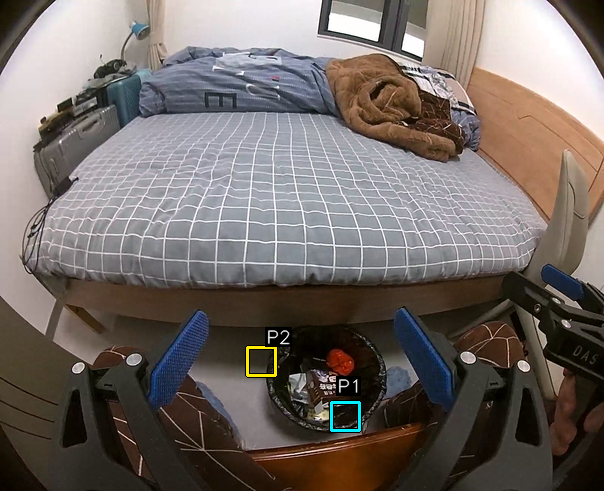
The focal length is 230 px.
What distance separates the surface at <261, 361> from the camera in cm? 71.8 centimeters
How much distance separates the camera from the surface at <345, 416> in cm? 46.0 centimeters
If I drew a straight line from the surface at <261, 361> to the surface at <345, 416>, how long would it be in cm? 35.7 centimeters
